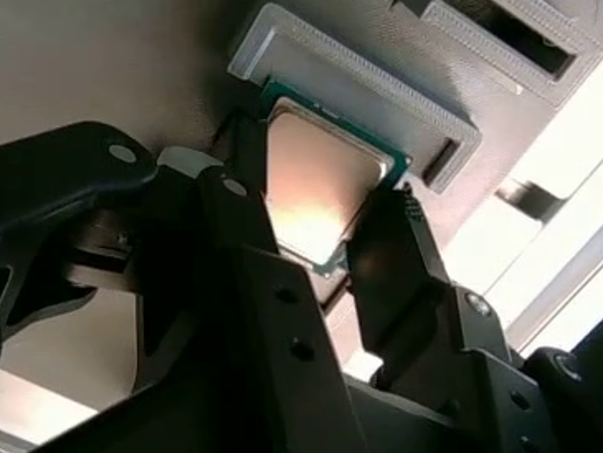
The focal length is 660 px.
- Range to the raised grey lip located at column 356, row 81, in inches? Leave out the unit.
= 5.7
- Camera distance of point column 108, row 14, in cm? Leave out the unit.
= 14.5
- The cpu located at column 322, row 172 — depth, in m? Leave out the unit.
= 0.154
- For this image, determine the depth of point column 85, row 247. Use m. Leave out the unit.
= 0.104
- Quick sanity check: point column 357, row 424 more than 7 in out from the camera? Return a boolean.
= False
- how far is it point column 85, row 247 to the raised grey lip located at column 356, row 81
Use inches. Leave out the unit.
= 2.8
